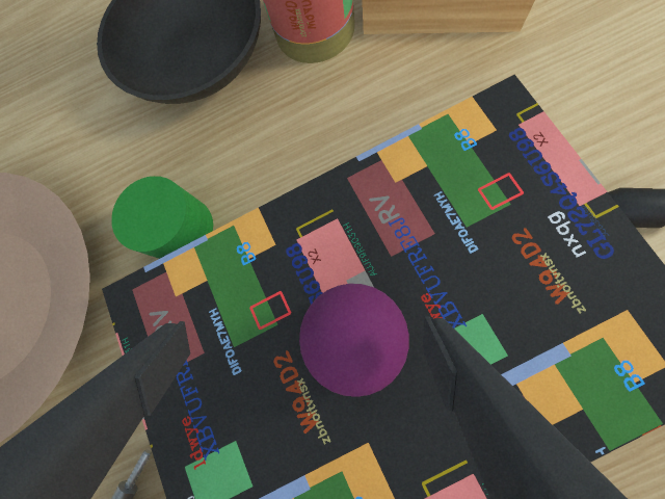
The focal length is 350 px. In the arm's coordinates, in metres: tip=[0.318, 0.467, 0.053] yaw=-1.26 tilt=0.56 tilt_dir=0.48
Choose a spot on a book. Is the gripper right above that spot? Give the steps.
Book: at (437, 246)
Going straight down, the gripper lands at: (314, 334)
Offset right in the image ≈ 0.048 m
Offset up in the image ≈ 0.036 m
Image right, in the arm's axes = (cos(yaw), sin(yaw)) = (cos(-1.26), sin(-1.26)) = (0.306, -0.952)
Image up, in the arm's axes = (-sin(yaw), cos(yaw)) = (0.952, 0.306)
Move = offset right · image right + offset up · image up = 0.048 · (0.306, -0.952) + 0.036 · (0.952, 0.306) = (0.049, -0.035) m
New position = tip + move = (0.318, 0.467) + (0.049, -0.035) = (0.367, 0.432) m
Length of the move = √(0.049² + (-0.035)²) = 0.060 m
Lined up (within 0.02 m)? 0.060 ≥ 0.02, so no
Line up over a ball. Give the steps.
Ball: at (353, 340)
Going straight down, the gripper lands at: (314, 334)
Offset right in the image ≈ 0.013 m
Offset up in the image ≈ -0.002 m
Image right, in the arm's axes = (cos(yaw), sin(yaw)) = (cos(-1.26), sin(-1.26)) = (0.306, -0.952)
Image up, in the arm's axes = (-sin(yaw), cos(yaw)) = (0.952, 0.306)
Move = offset right · image right + offset up · image up = 0.013 · (0.306, -0.952) + (-0.002) · (0.952, 0.306) = (0.002, -0.013) m
New position = tip + move = (0.318, 0.467) + (0.002, -0.013) = (0.320, 0.454) m
Length of the move = √(0.002² + (-0.013)²) = 0.013 m
Lined up to begin with (within 0.02 m)? 0.013 < 0.02, so yes
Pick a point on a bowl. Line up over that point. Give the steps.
Bowl: at (177, 46)
Going straight down, the gripper lands at: (314, 334)
Offset right in the image ≈ -0.100 m
Offset up in the image ≈ 0.181 m
Image right, in the arm's axes = (cos(yaw), sin(yaw)) = (cos(-1.26), sin(-1.26)) = (0.306, -0.952)
Image up, in the arm's axes = (-sin(yaw), cos(yaw)) = (0.952, 0.306)
Move = offset right · image right + offset up · image up = -0.100 · (0.306, -0.952) + 0.181 · (0.952, 0.306) = (0.142, 0.151) m
New position = tip + move = (0.318, 0.467) + (0.142, 0.151) = (0.460, 0.618) m
Length of the move = √(0.142² + 0.151²) = 0.207 m
Lined up to begin with (within 0.02 m)? 0.207 ≥ 0.02, so no
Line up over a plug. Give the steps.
Plug: at (641, 206)
Going straight down, the gripper lands at: (314, 334)
Offset right in the image ≈ 0.140 m
Offset up in the image ≈ 0.053 m
Image right, in the arm's axes = (cos(yaw), sin(yaw)) = (cos(-1.26), sin(-1.26)) = (0.306, -0.952)
Image up, in the arm's axes = (-sin(yaw), cos(yaw)) = (0.952, 0.306)
Move = offset right · image right + offset up · image up = 0.140 · (0.306, -0.952) + 0.053 · (0.952, 0.306) = (0.093, -0.117) m
New position = tip + move = (0.318, 0.467) + (0.093, -0.117) = (0.411, 0.350) m
Length of the move = √(0.093² + (-0.117)²) = 0.149 m
Lined up to begin with (within 0.02 m)? 0.149 ≥ 0.02, so no
